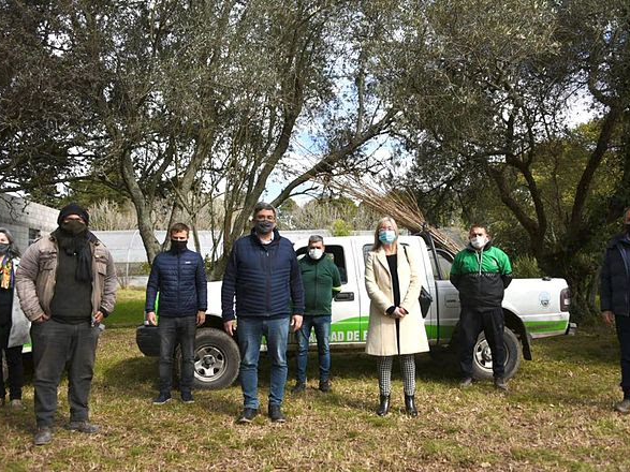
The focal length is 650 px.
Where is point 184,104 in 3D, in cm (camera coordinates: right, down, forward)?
(-194, -195, 961)

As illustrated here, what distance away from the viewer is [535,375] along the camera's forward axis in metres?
7.58

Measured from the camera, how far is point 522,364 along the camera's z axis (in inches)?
327

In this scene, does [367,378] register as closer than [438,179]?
Yes

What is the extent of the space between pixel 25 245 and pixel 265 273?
1514cm

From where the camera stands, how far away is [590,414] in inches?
224

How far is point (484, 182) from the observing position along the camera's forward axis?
537 inches

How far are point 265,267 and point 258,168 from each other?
21.8 ft

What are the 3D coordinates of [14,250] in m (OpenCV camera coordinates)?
(-2.92, 0.14, 6.33)

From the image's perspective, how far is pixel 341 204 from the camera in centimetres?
1189

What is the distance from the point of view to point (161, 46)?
33.6ft

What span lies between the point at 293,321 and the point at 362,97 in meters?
7.06

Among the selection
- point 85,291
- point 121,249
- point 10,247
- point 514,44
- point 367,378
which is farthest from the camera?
point 121,249

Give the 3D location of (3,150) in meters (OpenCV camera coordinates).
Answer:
(-4.98, -1.37, 10.43)

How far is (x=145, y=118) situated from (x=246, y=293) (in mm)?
5667

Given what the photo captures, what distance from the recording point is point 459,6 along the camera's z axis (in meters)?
9.68

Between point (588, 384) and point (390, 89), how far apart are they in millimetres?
5567

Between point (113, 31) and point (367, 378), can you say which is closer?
point (367, 378)

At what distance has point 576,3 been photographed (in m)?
10.1

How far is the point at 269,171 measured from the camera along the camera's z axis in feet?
38.8

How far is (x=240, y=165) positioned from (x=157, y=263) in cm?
516

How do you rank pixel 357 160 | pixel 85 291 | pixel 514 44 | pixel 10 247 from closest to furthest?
1. pixel 85 291
2. pixel 10 247
3. pixel 514 44
4. pixel 357 160
